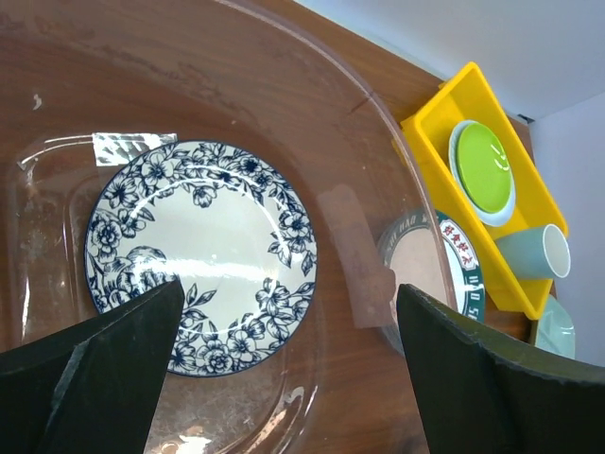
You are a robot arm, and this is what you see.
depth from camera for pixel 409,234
I'd estimate 0.487 metres.

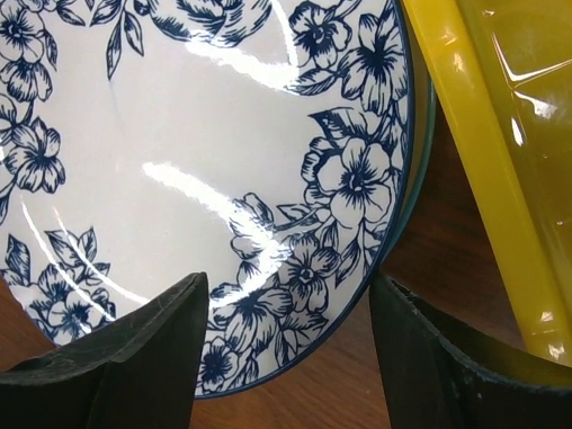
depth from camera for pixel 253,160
I'd estimate 0.172 metres.

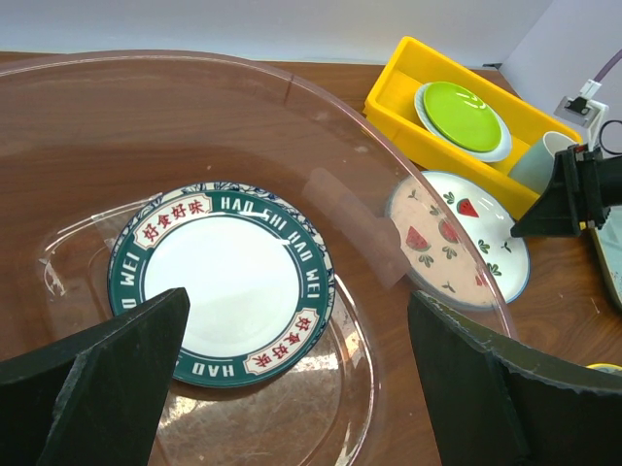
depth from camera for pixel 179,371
I'd estimate 0.306 metres.

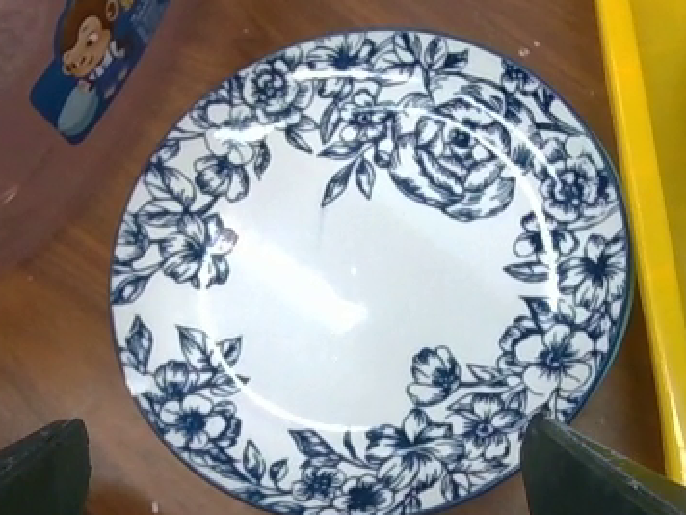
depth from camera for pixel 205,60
I'd estimate 0.427 metres.

